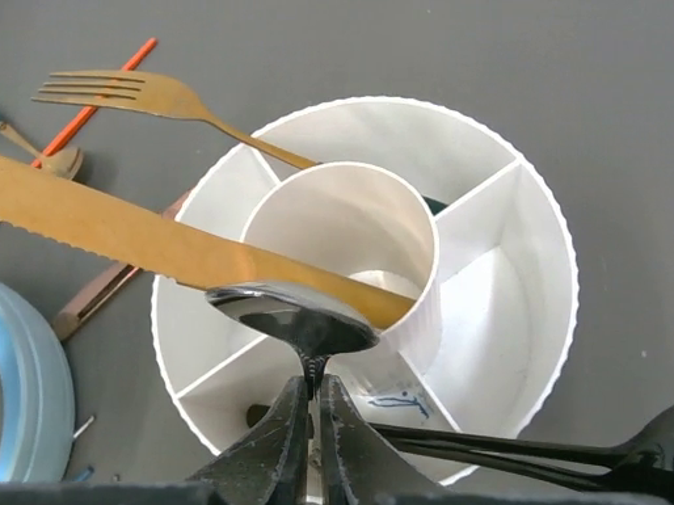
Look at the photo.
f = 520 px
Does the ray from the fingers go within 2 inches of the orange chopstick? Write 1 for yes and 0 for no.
0
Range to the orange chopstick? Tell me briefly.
I'd say 14.0 inches.
